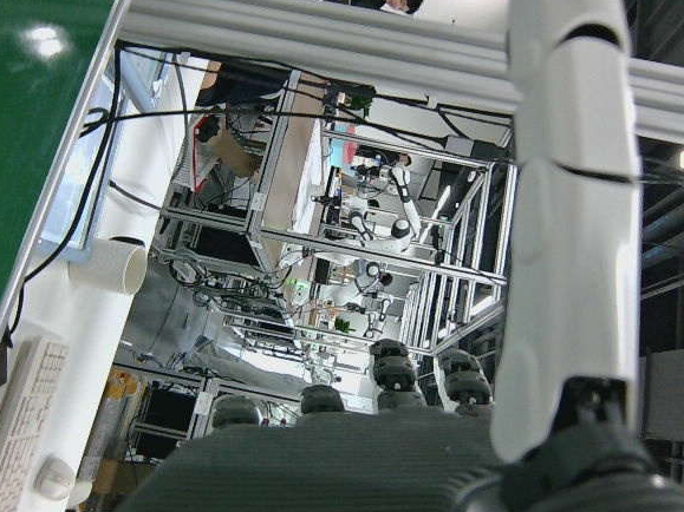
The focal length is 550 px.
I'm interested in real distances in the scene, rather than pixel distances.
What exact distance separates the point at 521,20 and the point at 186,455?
205mm

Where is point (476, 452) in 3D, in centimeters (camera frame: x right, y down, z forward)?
(3.4, 5.0, 13.8)

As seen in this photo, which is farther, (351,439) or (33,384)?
(33,384)

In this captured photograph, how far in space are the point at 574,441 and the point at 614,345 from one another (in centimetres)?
2.2

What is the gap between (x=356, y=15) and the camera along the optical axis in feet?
2.539

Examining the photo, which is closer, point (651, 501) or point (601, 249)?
point (651, 501)

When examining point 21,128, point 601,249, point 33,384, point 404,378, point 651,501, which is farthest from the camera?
point 33,384

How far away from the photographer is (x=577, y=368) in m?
0.116

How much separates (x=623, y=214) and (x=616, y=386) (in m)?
0.039

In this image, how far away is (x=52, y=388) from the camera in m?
0.805

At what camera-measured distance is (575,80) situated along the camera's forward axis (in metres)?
0.164

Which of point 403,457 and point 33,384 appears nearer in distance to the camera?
point 403,457

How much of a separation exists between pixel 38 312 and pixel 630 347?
82.6cm

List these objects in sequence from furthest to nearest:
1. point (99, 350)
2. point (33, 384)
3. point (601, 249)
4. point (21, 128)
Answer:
point (99, 350) → point (33, 384) → point (21, 128) → point (601, 249)

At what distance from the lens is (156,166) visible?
102.7 cm

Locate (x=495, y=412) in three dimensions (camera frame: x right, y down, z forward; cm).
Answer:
(3.7, 3.8, 13.2)

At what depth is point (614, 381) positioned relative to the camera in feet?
0.378

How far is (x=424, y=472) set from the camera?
12.9cm

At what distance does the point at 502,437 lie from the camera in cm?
12.8

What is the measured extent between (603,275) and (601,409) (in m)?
0.029

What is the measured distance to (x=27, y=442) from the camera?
2.507ft

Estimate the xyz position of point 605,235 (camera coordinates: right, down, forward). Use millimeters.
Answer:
(59, -5, 122)

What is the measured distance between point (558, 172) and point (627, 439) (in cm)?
6.1
